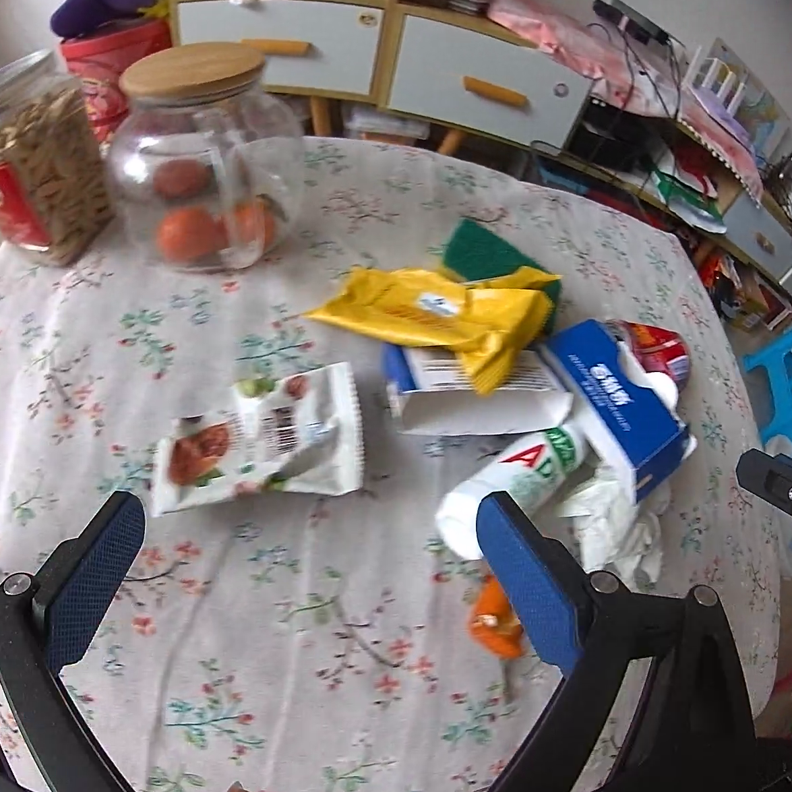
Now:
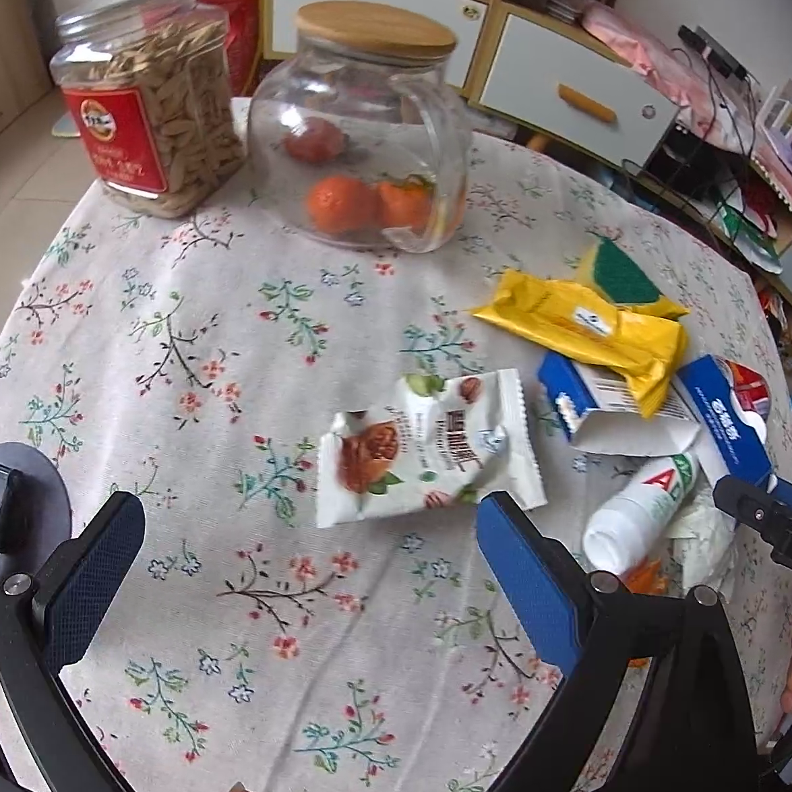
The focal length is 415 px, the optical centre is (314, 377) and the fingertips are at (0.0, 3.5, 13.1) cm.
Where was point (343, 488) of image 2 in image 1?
[170, 482]
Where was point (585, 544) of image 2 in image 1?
[438, 529]
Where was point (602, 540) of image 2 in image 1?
[450, 524]
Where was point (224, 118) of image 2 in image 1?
[97, 170]
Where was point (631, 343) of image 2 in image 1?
[475, 320]
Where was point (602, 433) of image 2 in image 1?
[441, 414]
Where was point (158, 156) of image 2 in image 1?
[37, 215]
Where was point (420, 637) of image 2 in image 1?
[265, 621]
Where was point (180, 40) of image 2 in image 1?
[43, 112]
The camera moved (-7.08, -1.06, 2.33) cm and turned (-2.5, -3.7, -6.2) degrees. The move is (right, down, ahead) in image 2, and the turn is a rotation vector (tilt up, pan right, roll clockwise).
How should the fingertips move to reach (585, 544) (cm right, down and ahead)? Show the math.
Match in image 1: (438, 529)
Lens distortion: too large to triangulate
Depth by eye ~ 16.3 cm
Right of the camera ~ 13.6 cm
Down from the camera ~ 8.4 cm
Offset = (right, down, depth) - fingertips = (13.6, 8.4, 16.3) - (0.0, 3.5, 13.1) = (13.6, 4.9, 3.2) cm
Would the fingertips close on that exact spot? no
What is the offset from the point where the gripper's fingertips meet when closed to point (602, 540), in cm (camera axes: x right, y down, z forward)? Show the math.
Match in image 1: (450, 524)
Lens distortion: too large to triangulate
Depth by eye ~ 15.3 cm
Right of the camera ~ 13.9 cm
Down from the camera ~ 7.9 cm
Offset = (right, down, depth) - fingertips = (13.9, 7.9, 15.3) - (0.0, 3.5, 13.1) = (13.9, 4.4, 2.2) cm
Would the fingertips close on that exact spot? no
